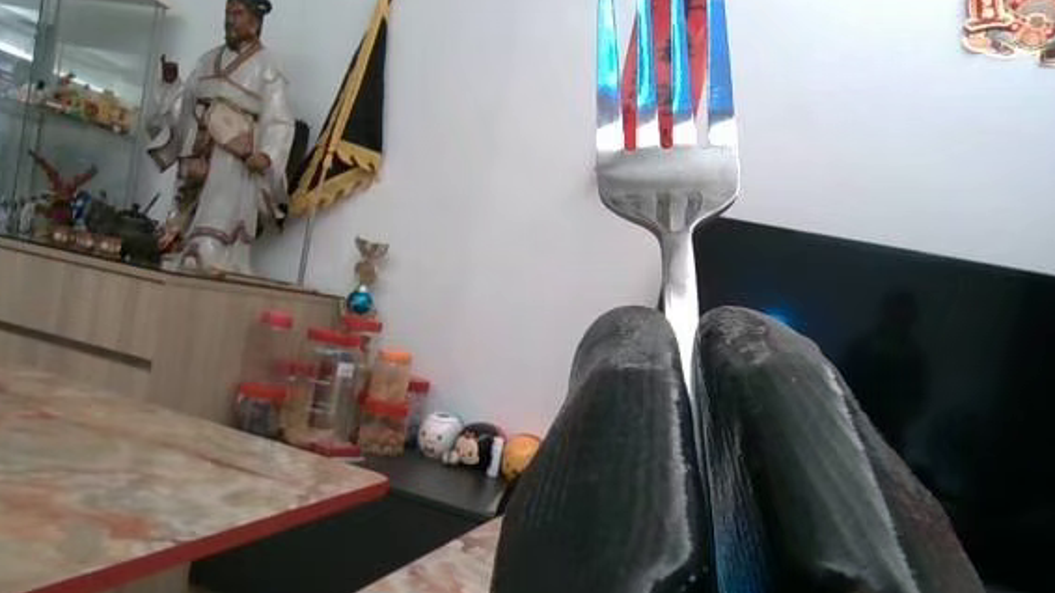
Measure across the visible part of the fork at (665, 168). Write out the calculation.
Real size ≈ 2.3 cm
Opposite edges: (597, 168), (739, 168)
Apparent size = 739 - 597 = 142 px
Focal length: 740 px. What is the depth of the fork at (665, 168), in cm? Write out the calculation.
Depth = focal length × real size / apparent size = 740 × 2.3 / 142 = 12.0 cm
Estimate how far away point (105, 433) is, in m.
0.852
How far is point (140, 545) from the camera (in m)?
0.564
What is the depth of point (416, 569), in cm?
63.1
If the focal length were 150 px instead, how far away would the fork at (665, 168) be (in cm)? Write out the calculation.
Depth = focal length × real size / apparent size = 150 × 2.3 / 142 = 2.4 cm
